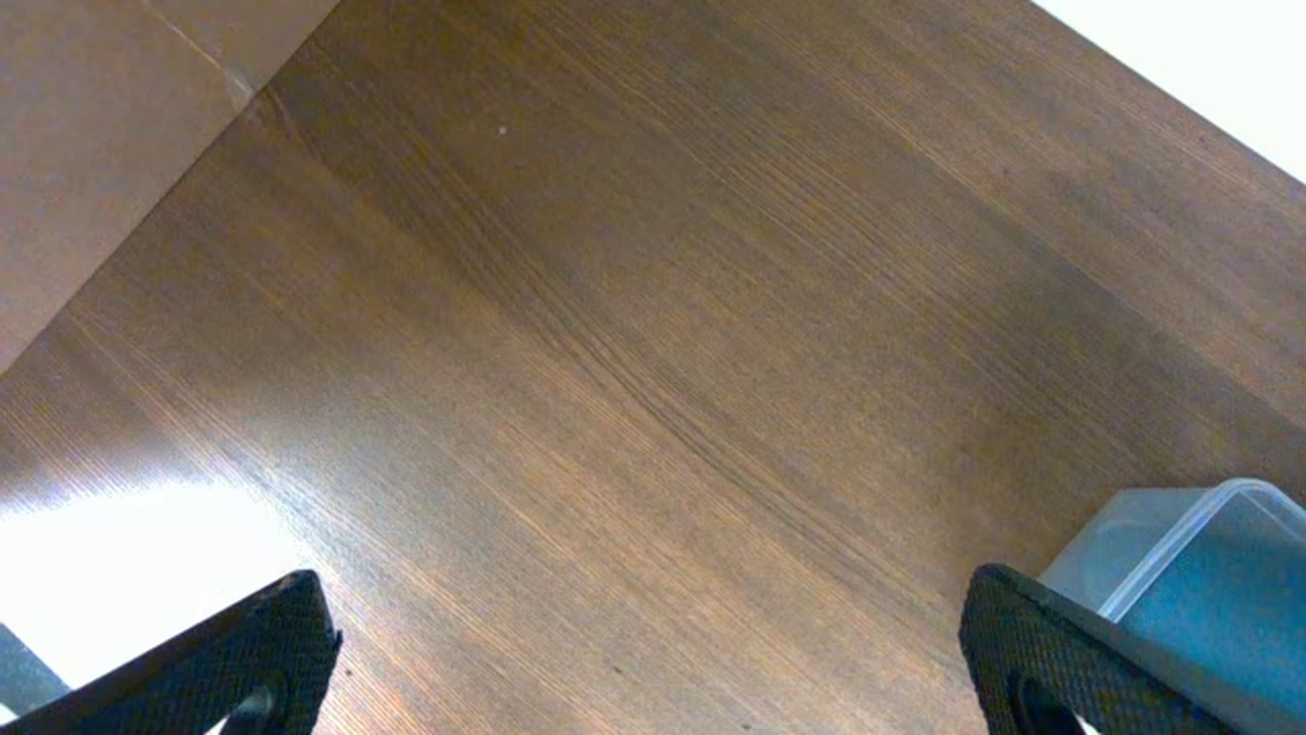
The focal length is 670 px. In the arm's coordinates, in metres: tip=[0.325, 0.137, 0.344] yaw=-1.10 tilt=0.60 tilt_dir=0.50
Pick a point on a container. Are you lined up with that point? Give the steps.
Container: at (1217, 554)
Spot straight below the gripper: (665, 494)
Offset right in the image ≈ 0.314 m
Offset up in the image ≈ -0.029 m
Image right, in the arm's axes = (cos(yaw), sin(yaw)) = (cos(-1.10), sin(-1.10)) = (0.454, -0.891)
Image up, in the arm's axes = (-sin(yaw), cos(yaw)) = (0.891, 0.454)
Move = offset right × image right + offset up × image up = 0.314 × (0.454, -0.891) + (-0.029) × (0.891, 0.454) = (0.117, -0.293) m
Target = tip + move = (0.325, 0.137) + (0.117, -0.293) = (0.442, -0.156) m
Length of the move = √(0.117² + (-0.293)²) = 0.315 m
Lined up (within 0.02 m)? 0.315 ≥ 0.02, so no
